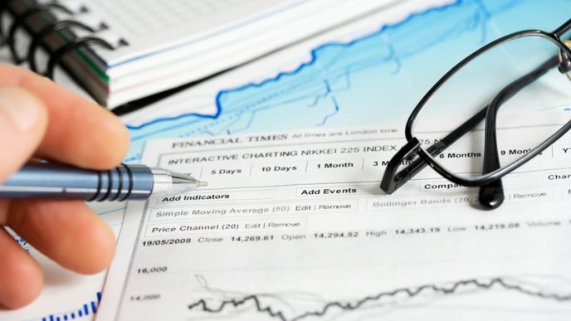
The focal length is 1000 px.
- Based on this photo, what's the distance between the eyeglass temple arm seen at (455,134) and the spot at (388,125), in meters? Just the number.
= 0.023
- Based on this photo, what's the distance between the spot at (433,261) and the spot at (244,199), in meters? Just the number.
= 0.065
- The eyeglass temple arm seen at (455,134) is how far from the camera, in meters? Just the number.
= 0.316
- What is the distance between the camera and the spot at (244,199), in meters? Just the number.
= 0.311
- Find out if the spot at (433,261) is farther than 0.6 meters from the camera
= No
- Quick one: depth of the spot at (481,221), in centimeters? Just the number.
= 28.7
